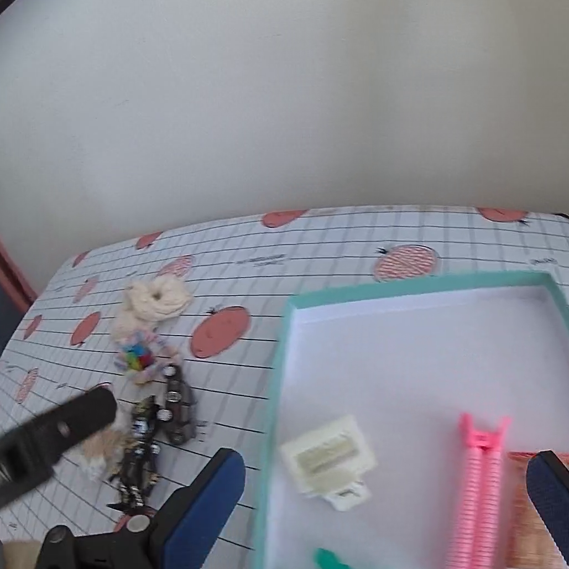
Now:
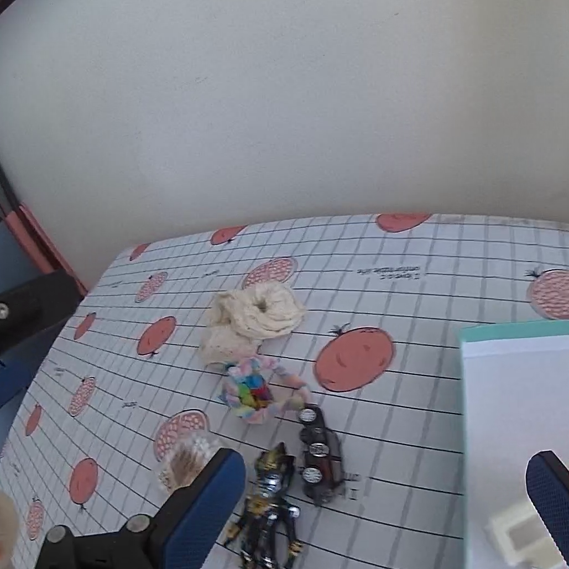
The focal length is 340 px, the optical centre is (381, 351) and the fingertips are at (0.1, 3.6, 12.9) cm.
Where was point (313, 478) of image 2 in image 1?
[165, 417]
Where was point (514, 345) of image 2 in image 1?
[343, 309]
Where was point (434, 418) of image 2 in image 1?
[269, 374]
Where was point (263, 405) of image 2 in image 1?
[144, 368]
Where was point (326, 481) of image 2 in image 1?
[174, 421]
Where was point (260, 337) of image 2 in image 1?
[153, 318]
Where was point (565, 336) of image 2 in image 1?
[393, 298]
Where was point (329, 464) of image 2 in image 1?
[179, 408]
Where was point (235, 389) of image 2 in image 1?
[124, 356]
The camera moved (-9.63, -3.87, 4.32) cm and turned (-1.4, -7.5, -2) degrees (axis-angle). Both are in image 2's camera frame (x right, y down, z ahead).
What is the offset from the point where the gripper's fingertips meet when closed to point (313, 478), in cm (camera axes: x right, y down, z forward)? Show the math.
Same point in image 1: (165, 417)
Lens distortion: too large to triangulate
Depth by eye ≈ 19.8 cm
Right of the camera ≈ -4.2 cm
Down from the camera ≈ 7.9 cm
Offset = (right, down, depth) − fingertips = (-4.2, 7.9, 19.8) − (0.1, 3.6, 12.9) = (-4.3, 4.3, 6.9) cm
Would closing now pinch that exact spot? no
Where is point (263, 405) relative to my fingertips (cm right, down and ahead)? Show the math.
Same point in image 1: (144, 368)
Lens distortion: too large to triangulate
Depth by eye ≈ 26.7 cm
Right of the camera ≈ -9.8 cm
Down from the camera ≈ 4.5 cm
Offset = (right, down, depth) − fingertips = (-9.8, 4.5, 26.7) − (0.1, 3.6, 12.9) = (-9.9, 0.9, 13.8) cm
Would closing now pinch that exact spot? no
